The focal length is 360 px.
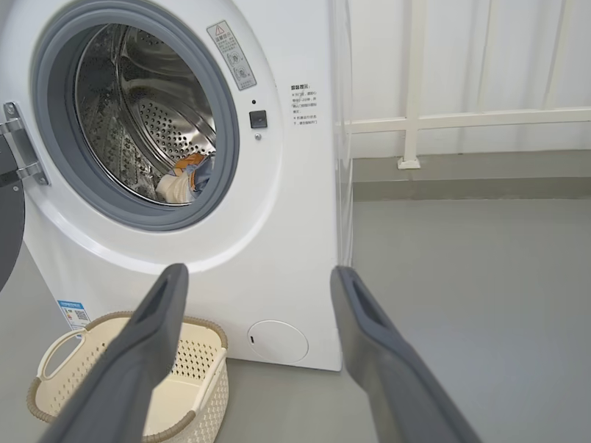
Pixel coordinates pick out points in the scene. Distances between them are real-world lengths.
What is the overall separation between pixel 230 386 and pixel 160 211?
12.69 inches

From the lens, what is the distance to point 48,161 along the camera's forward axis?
52.4 cm

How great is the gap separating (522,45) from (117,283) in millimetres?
1164

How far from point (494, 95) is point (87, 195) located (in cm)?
109.7

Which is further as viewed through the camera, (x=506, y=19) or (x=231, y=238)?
(x=506, y=19)

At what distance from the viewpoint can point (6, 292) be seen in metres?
0.917

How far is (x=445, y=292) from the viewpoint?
79.9 centimetres

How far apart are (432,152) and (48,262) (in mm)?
1110

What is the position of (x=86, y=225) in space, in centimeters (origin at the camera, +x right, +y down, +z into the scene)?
(-35.4, 0.8, 57.2)

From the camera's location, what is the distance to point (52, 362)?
0.718m

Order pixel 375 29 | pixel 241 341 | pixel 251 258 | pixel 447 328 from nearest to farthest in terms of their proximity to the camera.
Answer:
pixel 251 258
pixel 241 341
pixel 447 328
pixel 375 29

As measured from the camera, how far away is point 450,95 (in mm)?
1098

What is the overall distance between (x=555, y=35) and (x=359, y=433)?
1.092 meters

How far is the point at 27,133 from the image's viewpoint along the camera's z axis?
0.499 metres

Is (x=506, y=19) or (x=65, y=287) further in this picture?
(x=506, y=19)

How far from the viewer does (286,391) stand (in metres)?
0.600

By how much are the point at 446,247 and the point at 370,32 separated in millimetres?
602

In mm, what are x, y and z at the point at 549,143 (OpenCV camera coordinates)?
(755, -234, 1160)

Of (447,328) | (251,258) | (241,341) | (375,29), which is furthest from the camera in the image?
(375,29)

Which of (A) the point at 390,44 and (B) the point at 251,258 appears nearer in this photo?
(B) the point at 251,258

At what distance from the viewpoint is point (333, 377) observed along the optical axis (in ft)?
2.028

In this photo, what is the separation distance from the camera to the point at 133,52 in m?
0.664

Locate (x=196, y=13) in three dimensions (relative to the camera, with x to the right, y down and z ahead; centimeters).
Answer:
(-11.0, -23.4, 38.7)
